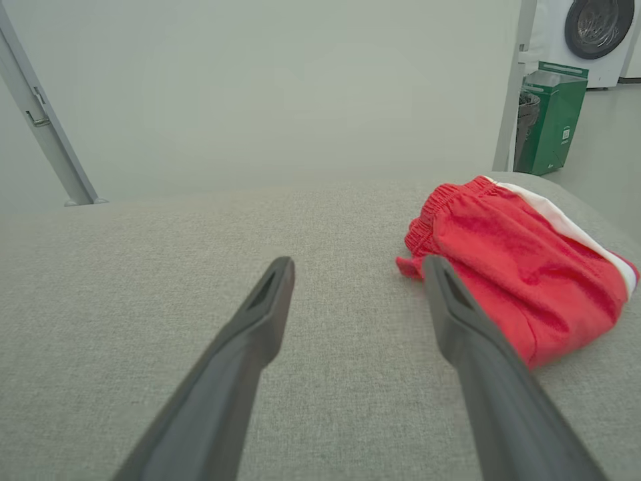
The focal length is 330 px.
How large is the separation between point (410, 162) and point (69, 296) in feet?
2.009

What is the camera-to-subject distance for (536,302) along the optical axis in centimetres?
17.1

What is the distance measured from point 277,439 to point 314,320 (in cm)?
7.8

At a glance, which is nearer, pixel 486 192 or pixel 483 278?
pixel 483 278

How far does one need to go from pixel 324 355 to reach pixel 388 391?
0.046m

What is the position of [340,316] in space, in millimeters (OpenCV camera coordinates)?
(14, 55, 235)

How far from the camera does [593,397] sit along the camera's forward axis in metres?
0.172

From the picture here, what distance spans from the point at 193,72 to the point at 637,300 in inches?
28.25

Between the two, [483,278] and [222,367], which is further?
[483,278]

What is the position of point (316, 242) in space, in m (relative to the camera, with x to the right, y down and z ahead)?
(-0.003, 0.002, 0.309)

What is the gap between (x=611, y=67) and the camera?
198.6cm

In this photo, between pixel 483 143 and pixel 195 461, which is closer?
pixel 195 461

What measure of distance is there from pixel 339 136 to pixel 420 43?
0.730ft

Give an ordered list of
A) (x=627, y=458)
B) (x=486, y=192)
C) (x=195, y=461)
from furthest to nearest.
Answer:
(x=486, y=192), (x=627, y=458), (x=195, y=461)

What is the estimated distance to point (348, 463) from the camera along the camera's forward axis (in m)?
0.168

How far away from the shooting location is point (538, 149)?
1.097 metres

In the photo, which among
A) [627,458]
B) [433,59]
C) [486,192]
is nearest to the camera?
[627,458]

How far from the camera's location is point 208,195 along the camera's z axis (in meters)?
0.430

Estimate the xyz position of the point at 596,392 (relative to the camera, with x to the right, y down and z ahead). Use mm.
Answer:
(160, 88, 174)

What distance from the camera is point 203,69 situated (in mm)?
622

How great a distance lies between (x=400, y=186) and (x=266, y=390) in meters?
0.282

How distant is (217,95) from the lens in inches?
25.45

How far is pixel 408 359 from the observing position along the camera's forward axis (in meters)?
0.204
